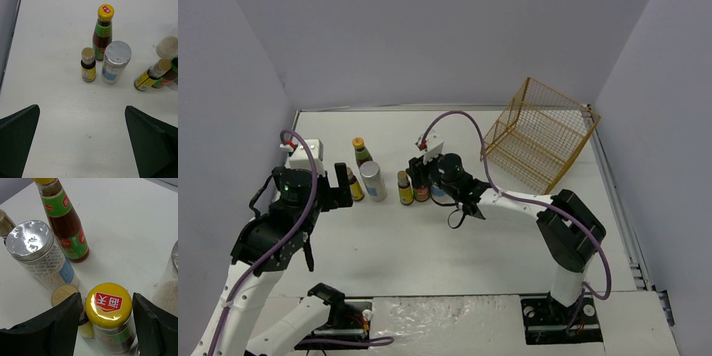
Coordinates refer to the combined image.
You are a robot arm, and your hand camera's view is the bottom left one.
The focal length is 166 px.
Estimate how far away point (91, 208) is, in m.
0.425
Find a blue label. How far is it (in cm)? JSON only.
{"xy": [67, 272], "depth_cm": 26.0}
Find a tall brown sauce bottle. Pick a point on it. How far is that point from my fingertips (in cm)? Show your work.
Where the fingertips would meet: pixel (106, 296), depth ≈ 14.9 cm
Tall brown sauce bottle: pixel (63, 219), depth ≈ 25.0 cm
Forward = object depth − fingertip depth = 25.0 − 14.9 = 10.1 cm
Right of the fingertips ≈ -6.4 cm
Down from the fingertips ≈ -10.2 cm
Straight-line distance = √(forward² + right² + down²) = √(10.1² + (-6.4)² + (-10.2)²) = 15.7 cm
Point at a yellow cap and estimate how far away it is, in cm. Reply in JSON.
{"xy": [109, 307], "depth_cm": 10.9}
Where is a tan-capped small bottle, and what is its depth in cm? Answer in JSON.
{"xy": [63, 294], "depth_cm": 15.9}
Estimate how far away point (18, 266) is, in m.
0.360
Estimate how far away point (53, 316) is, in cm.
9.0
